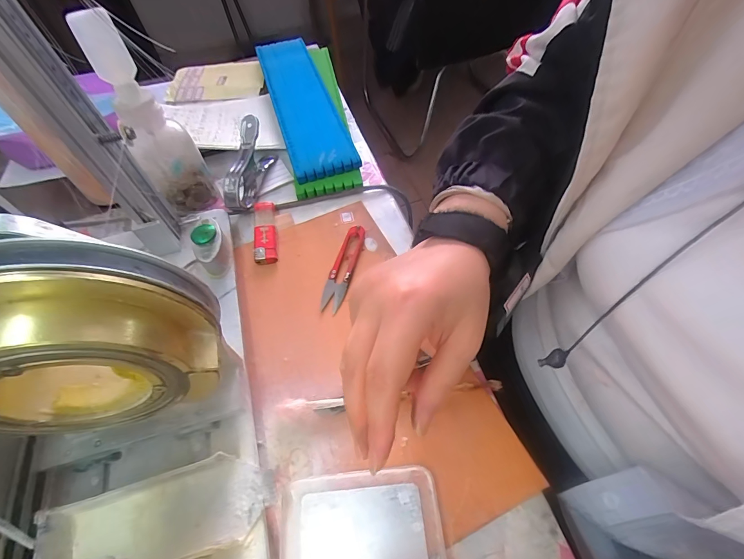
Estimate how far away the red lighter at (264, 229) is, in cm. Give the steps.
Edges: (266, 201), (265, 264)
Real span ≈ 6.9 cm
Apparent span = sqrt((266 - 265)^2 + (264 - 201)^2) = 63 px
Focal length ≈ 360 px
Distance from the camera = focal length * real span / apparent span = 360 * 6.9 / 63 = 39.4 cm
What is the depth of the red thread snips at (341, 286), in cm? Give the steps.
Edges: (355, 225), (322, 311)
Real span ≈ 9.3 cm
Apparent span = sqrt((355 - 322)^2 + (311 - 225)^2) = 92 px
Distance from the camera = focal length * real span / apparent span = 360 * 9.3 / 92 = 36.4 cm
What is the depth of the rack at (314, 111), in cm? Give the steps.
Edges: (287, 39), (330, 176)
Real span ≈ 19.5 cm
Apparent span = sqrt((330 - 287)^2 + (176 - 39)^2) = 144 px
Distance from the camera = focal length * real span / apparent span = 360 * 19.5 / 144 = 48.8 cm
